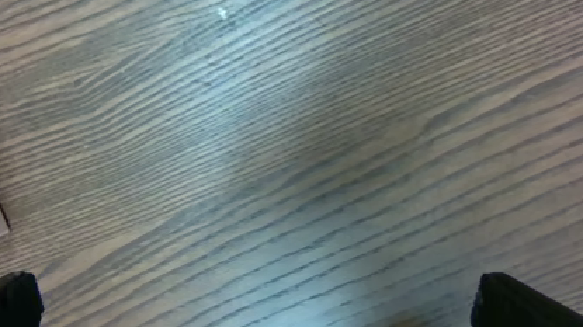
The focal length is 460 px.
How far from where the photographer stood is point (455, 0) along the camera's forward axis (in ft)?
0.766

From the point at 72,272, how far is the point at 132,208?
56mm

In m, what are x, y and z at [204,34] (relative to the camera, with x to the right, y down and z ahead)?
(-0.047, -0.069, 0.236)

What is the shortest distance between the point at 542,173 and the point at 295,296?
148mm

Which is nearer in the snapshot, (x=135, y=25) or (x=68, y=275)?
(x=135, y=25)

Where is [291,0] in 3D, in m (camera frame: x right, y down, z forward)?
(0.000, -0.085, 0.233)

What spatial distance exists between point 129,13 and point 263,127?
0.310ft

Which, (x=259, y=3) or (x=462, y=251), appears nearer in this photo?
(x=259, y=3)

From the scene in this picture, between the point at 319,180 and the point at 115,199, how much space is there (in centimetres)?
11.6

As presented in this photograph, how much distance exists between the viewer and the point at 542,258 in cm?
26.1

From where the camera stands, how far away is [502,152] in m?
0.249

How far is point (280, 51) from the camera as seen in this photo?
0.781 feet

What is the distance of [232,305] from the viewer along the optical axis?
0.266 m

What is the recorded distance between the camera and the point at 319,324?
269 mm

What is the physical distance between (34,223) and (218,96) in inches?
5.24

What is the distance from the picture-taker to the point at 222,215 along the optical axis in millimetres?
256

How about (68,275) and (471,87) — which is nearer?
(471,87)

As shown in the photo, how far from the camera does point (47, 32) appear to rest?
0.771 ft

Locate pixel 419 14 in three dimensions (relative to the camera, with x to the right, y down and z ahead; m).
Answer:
(0.065, -0.076, 0.235)

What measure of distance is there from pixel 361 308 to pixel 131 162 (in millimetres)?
153

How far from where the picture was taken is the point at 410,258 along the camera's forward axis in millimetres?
261
